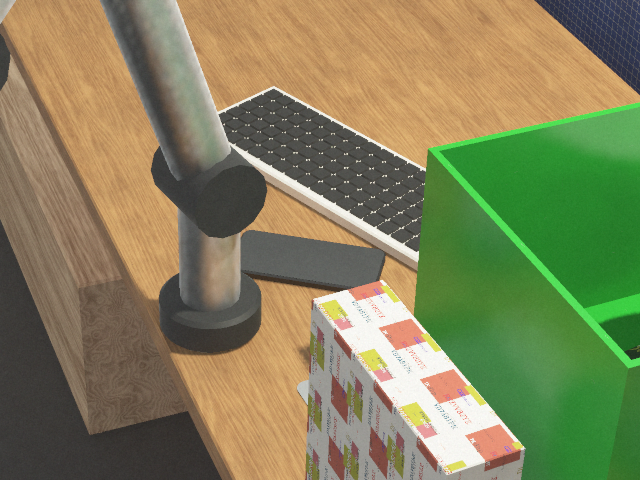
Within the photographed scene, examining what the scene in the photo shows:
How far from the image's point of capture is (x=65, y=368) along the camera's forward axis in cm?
260.6

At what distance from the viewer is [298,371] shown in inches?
53.94

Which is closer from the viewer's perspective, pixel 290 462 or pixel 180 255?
pixel 290 462

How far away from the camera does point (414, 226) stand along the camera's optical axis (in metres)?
1.529

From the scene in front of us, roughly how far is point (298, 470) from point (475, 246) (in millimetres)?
238

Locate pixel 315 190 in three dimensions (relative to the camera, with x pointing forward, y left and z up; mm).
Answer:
(1576, 5, 51)

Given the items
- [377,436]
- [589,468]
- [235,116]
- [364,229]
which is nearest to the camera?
[377,436]

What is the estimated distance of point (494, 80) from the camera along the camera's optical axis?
180.6 cm

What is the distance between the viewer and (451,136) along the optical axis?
1.701m

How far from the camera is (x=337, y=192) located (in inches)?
61.96

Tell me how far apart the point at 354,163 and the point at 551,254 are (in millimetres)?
303

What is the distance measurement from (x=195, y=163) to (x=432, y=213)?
0.666 feet

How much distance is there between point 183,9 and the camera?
1.927m

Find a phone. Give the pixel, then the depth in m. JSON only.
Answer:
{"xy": [308, 261], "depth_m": 1.490}

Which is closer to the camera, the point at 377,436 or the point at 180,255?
the point at 377,436

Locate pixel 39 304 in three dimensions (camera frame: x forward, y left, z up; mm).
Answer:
(2737, 502, -115)

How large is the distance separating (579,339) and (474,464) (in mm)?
257

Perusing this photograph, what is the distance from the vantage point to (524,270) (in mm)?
1155
